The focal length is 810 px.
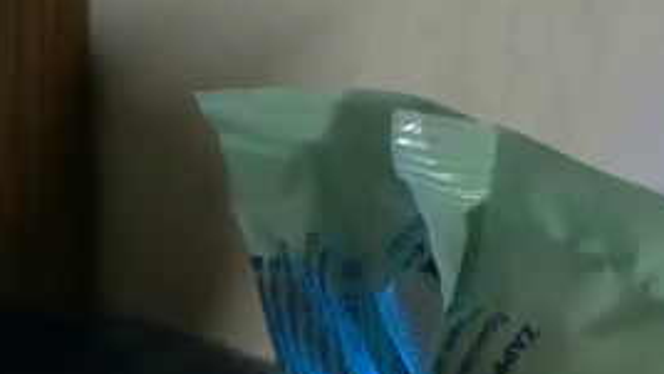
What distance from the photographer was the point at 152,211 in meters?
0.21

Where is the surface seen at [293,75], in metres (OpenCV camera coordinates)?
(-0.008, -0.025, 0.187)

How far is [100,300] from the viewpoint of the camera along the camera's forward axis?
0.23m

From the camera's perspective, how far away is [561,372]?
78mm

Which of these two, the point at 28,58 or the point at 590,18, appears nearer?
the point at 590,18

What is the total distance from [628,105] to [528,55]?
0.02 metres

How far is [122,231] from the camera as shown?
217mm

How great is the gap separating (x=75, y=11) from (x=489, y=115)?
9.9 cm

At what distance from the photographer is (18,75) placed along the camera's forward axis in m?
0.19

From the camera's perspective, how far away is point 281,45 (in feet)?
0.61

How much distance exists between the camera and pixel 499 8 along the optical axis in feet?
0.53

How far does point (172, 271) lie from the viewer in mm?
214

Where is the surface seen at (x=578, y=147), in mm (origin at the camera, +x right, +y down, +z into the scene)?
(52, -8, 163)

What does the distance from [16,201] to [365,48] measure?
0.281 feet

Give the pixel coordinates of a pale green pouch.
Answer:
(650, 298)

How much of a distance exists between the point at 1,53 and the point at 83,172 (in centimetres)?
3.9
